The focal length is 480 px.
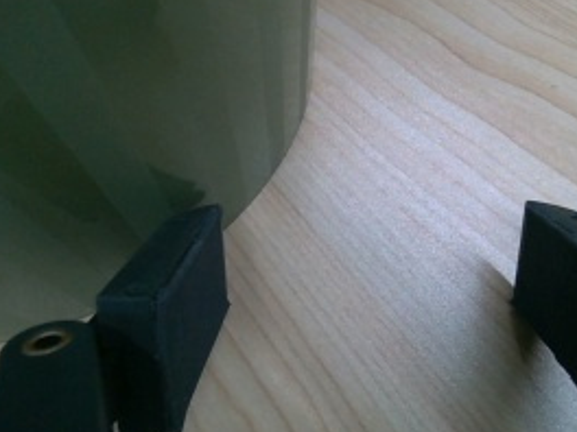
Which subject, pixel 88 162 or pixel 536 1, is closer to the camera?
pixel 88 162

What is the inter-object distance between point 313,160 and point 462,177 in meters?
0.038

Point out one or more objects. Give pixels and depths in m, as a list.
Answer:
- bin (68, 92): 0.063 m
- table (549, 70): 0.132 m

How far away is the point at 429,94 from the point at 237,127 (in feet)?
0.222

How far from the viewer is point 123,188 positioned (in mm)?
77

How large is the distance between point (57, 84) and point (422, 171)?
0.282 ft

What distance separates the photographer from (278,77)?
3.91 inches

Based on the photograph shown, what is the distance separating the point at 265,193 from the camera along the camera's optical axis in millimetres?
120

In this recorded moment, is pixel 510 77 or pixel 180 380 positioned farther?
pixel 510 77

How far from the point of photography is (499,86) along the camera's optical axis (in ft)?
0.428

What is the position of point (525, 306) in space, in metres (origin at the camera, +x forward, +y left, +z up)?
(0.096, -0.050, -0.019)

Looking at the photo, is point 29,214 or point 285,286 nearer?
point 29,214

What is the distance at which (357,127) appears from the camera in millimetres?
128

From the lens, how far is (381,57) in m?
0.140

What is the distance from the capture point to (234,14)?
7.4cm

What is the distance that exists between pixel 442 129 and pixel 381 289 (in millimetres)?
49

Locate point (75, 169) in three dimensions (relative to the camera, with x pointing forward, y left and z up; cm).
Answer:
(7.4, 3.2, 0.7)

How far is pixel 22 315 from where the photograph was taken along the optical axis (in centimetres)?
8.8
